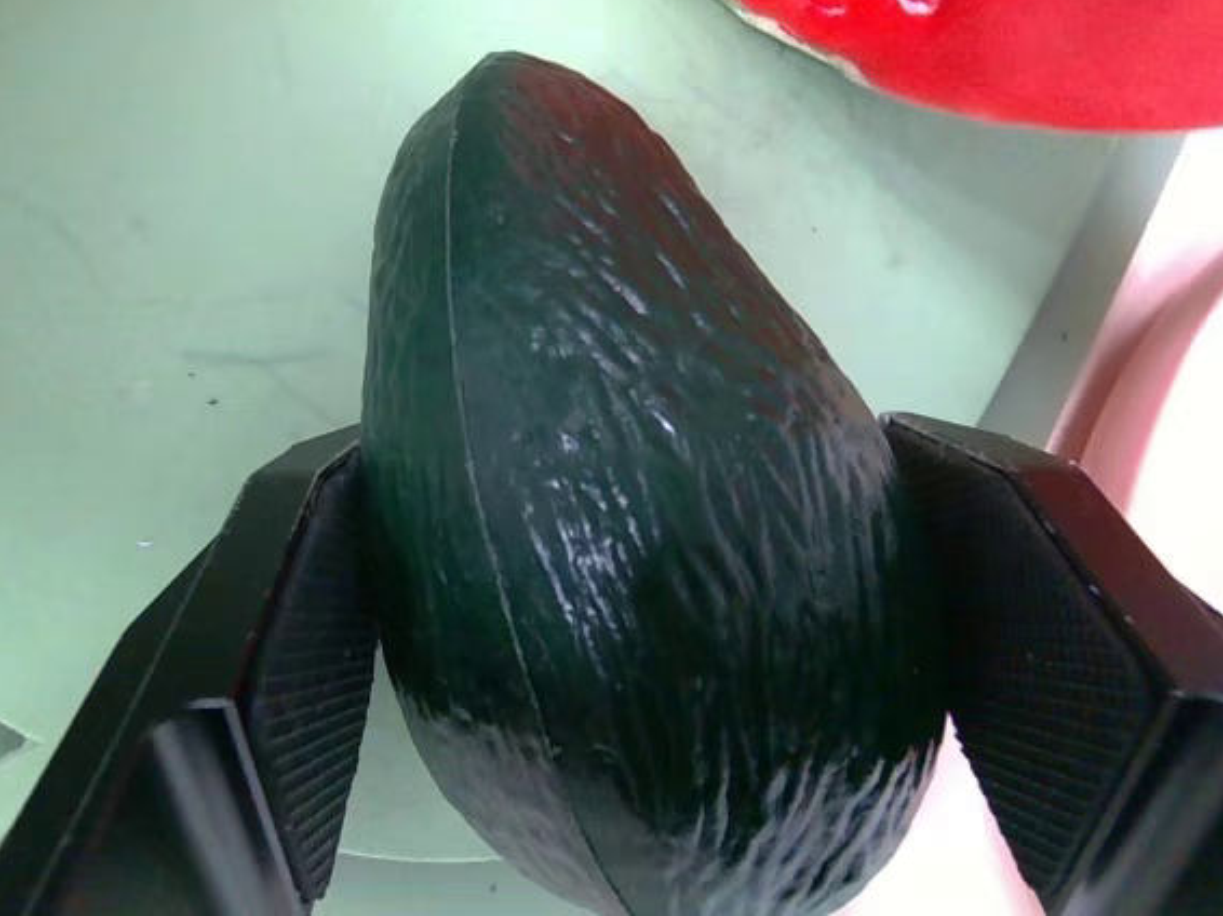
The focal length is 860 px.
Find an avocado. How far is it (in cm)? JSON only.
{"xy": [651, 575], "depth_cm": 6.2}
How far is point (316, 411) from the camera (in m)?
0.104
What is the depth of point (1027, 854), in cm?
7.0
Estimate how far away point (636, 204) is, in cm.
7.6
